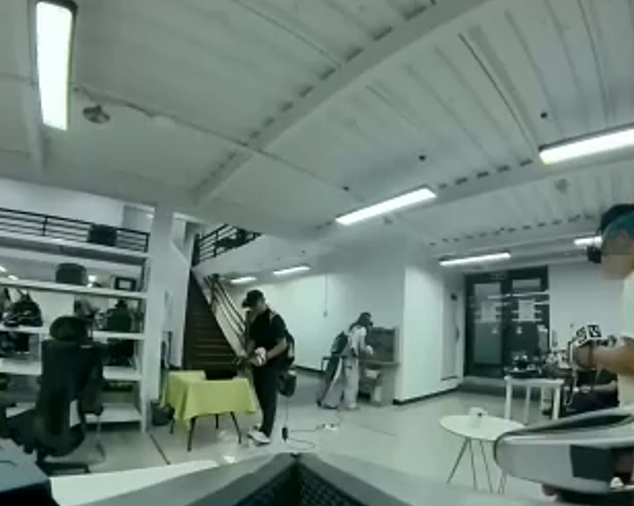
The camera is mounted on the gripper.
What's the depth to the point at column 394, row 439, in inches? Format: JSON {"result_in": 118.1}
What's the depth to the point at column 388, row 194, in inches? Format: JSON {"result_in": 153.2}
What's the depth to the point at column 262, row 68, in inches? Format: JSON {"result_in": 80.4}
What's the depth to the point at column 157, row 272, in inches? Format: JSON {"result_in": 131.8}
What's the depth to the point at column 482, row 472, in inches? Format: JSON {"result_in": 84.0}
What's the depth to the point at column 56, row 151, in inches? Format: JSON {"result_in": 106.2}
